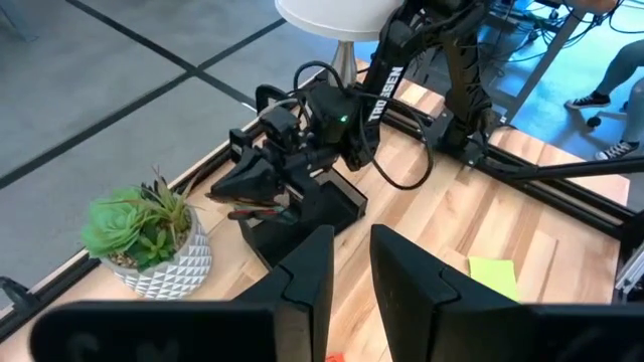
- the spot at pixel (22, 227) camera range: 57 inches
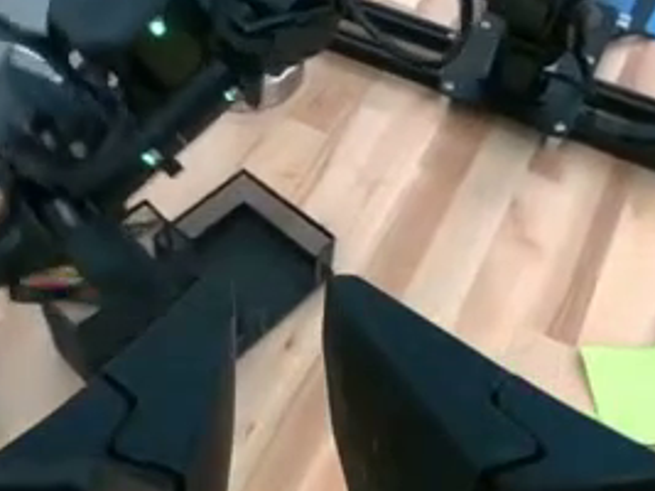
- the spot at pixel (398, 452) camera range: 3 inches
